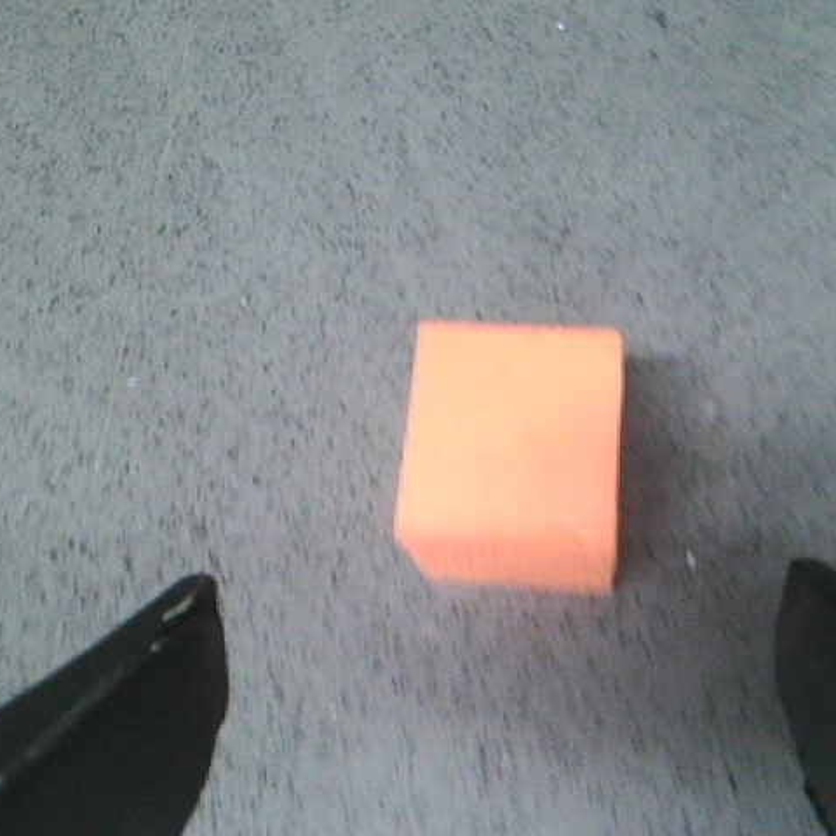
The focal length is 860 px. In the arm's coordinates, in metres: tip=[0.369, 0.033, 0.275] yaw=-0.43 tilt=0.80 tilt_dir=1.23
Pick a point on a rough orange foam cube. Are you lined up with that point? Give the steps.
Rough orange foam cube: pixel (509, 479)
Going straight down, the gripper lands at: (566, 724)
Error right in the image ≈ -0.010 m
Error up in the image ≈ 0.058 m
Image right, in the arm's axes = (cos(yaw), sin(yaw)) = (cos(-0.43), sin(-0.43)) = (0.909, -0.417)
Image up, in the arm's axes = (-sin(yaw), cos(yaw)) = (0.417, 0.909)
Move = error right × image right + error up × image up = -0.010 × (0.909, -0.417) + 0.058 × (0.417, 0.909) = (0.015, 0.057) m
New position = tip + move = (0.369, 0.033) + (0.015, 0.057) = (0.384, 0.090) m
Length of the move = √(0.015² + 0.057²) = 0.059 m
Lined up (within 0.02 m)? 0.059 ≥ 0.02, so no
